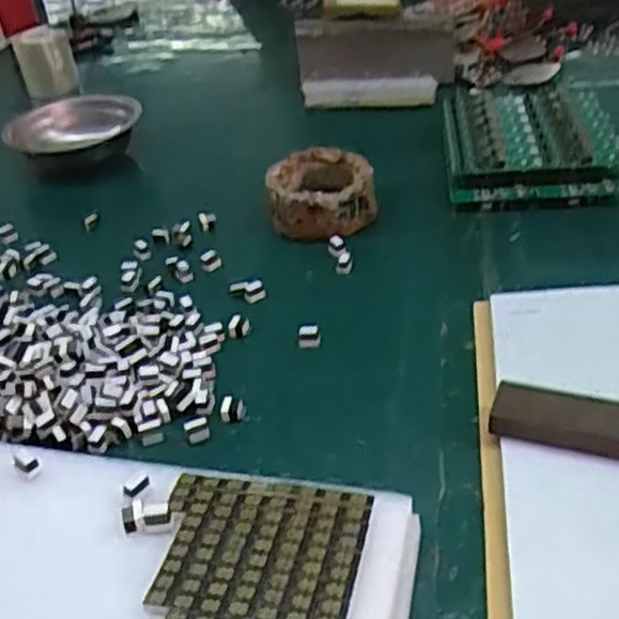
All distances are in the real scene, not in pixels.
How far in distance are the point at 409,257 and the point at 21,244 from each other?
0.313 meters

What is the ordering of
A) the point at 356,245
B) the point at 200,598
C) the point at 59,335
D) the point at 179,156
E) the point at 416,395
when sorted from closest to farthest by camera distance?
the point at 200,598, the point at 416,395, the point at 59,335, the point at 356,245, the point at 179,156

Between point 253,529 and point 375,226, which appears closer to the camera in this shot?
point 253,529

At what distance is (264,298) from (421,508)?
0.727 feet

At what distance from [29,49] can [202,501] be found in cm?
73.8

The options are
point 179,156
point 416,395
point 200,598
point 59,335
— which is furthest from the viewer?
point 179,156

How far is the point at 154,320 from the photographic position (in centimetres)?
53.1

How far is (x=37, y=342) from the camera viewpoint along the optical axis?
495 millimetres

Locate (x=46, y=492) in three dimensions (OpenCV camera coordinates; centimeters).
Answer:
(-13.1, 9.1, 39.4)

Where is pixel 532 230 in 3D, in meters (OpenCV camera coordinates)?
(0.169, -0.060, 0.588)

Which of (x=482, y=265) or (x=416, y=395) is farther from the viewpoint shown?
(x=482, y=265)

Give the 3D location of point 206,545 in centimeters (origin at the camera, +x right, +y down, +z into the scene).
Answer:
(-4.6, 10.6, 35.1)

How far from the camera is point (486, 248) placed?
57.4cm

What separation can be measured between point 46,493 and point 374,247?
0.302 m

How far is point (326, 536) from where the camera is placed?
34.8 cm

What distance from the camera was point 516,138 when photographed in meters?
0.659

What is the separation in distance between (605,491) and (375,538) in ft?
0.393

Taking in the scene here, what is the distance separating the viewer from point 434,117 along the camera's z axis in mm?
755

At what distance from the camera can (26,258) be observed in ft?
2.034

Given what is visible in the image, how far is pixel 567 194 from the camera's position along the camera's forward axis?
611 millimetres

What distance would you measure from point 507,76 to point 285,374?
0.518m

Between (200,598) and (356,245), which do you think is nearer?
(200,598)

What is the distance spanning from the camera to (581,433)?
406 millimetres
